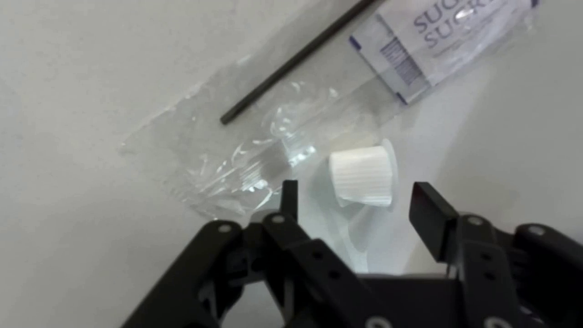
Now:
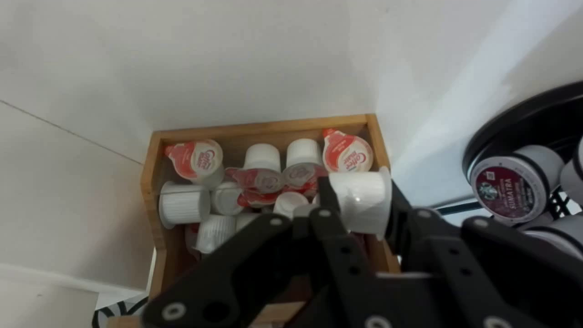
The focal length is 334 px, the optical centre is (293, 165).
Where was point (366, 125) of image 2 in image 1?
out of view
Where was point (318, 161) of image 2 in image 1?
out of view
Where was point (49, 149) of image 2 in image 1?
out of view
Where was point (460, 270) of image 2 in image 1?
on the gripper
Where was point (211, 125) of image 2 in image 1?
out of view
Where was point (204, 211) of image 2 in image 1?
out of view
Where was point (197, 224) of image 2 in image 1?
out of view
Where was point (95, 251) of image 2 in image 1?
out of view
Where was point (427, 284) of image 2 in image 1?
on the gripper
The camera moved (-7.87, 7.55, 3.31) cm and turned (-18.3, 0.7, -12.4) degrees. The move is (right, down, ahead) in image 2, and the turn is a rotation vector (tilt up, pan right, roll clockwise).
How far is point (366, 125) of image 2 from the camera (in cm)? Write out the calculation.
Same point in image 1: out of view, so can't triangulate
Depth by eye ≈ 24.7 cm
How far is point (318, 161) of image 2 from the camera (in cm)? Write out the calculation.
Same point in image 1: out of view, so can't triangulate
Depth by eye ≈ 24.3 cm
